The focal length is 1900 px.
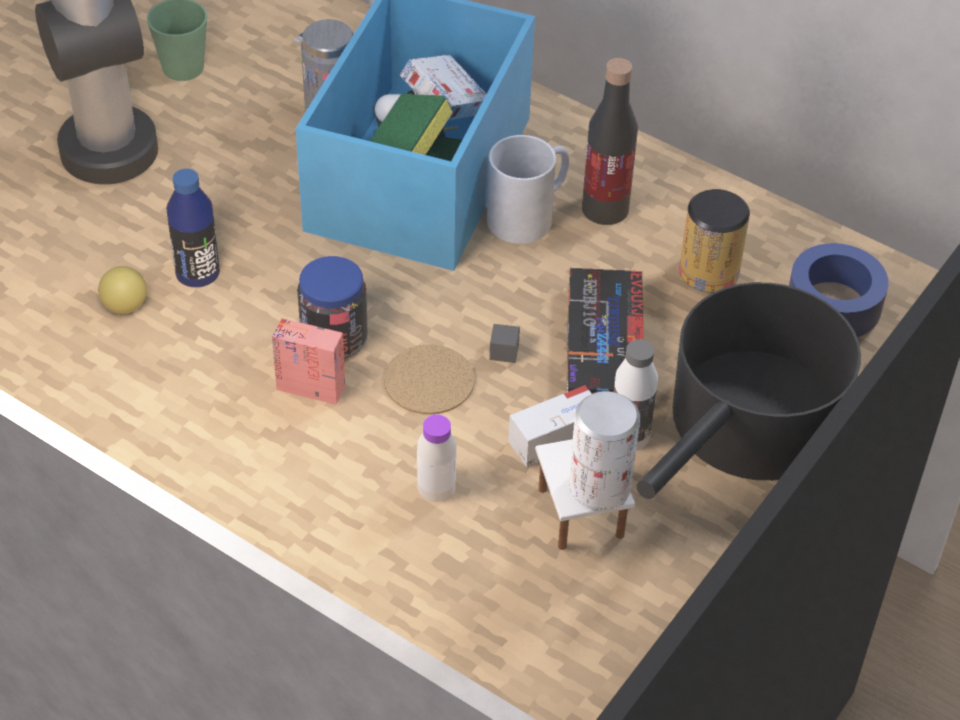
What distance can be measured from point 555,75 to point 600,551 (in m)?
1.134

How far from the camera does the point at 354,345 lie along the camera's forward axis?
220.8 cm

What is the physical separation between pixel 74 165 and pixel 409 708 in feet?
3.491

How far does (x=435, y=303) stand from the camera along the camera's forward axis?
228.4 cm

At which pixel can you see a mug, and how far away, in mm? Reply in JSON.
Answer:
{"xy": [523, 187], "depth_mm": 2284}

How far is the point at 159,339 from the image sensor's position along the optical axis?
2236mm

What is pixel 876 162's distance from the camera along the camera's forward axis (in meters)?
2.692

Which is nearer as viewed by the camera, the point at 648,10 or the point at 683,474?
the point at 683,474

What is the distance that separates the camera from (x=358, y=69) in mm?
2380

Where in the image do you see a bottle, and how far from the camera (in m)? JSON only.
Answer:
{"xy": [639, 384], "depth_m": 2.058}

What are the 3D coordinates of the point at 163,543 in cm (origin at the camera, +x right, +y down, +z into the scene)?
(-28.1, 16.3, 168.3)

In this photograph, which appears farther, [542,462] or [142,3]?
[142,3]

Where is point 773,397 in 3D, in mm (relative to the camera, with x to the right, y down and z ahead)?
(339, 43, 2191)

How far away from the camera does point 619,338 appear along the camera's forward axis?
7.225ft

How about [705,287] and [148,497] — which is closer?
[148,497]

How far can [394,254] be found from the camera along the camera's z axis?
233.5 cm

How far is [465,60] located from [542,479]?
65.3cm

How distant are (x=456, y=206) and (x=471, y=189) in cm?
6.0

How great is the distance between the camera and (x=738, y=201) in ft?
7.397
